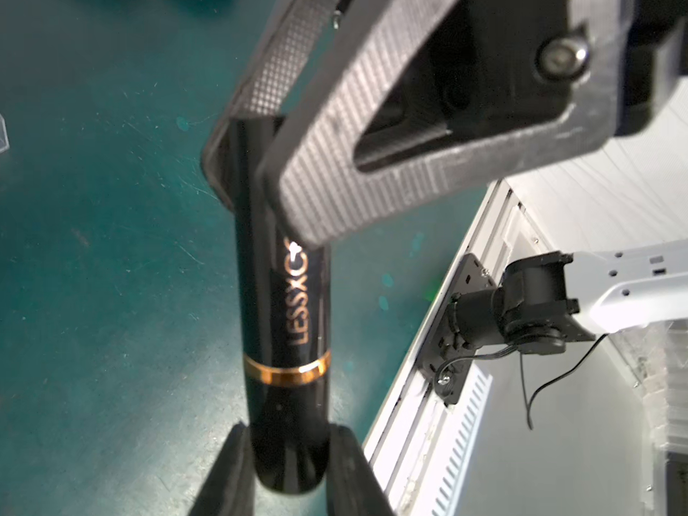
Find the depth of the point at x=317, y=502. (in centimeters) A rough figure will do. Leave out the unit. 33
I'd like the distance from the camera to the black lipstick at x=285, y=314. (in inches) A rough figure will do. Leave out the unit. 3
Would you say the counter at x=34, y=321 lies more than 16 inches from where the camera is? No.
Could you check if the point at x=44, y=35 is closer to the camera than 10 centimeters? No.
